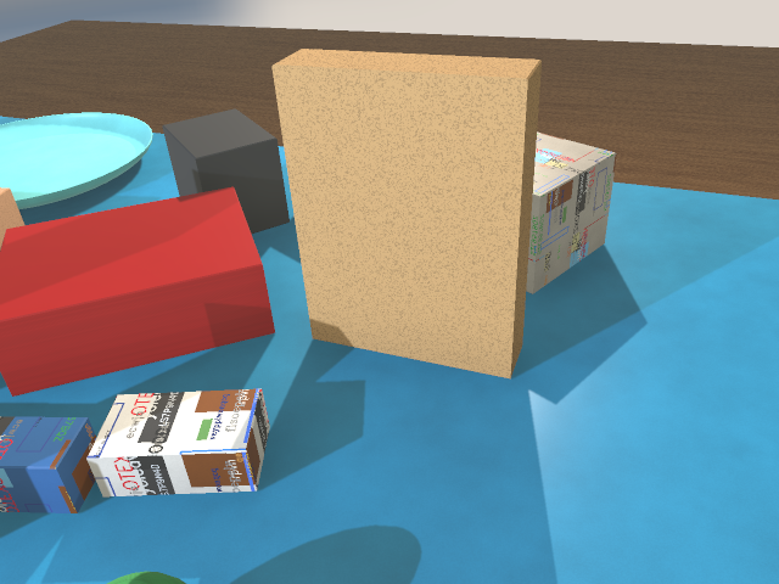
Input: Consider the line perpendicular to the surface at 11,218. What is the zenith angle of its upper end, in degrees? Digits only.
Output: 90
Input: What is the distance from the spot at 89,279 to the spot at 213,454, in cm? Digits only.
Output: 15.7
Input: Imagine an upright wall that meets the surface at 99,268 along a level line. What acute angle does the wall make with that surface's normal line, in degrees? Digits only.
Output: 0
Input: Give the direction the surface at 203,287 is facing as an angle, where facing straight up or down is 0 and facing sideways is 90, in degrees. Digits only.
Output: 90
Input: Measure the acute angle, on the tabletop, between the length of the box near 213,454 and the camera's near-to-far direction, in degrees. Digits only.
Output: 88
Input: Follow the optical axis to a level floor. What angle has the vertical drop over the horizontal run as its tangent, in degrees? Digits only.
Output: 34
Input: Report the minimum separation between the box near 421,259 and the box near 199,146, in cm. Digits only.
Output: 13.8
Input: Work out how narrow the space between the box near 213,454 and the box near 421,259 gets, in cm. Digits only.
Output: 7.8
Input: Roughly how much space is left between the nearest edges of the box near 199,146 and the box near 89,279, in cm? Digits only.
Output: 1.3
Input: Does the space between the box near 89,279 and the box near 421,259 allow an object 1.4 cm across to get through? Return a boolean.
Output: true
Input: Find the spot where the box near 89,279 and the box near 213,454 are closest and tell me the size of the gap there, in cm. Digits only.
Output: 5.9
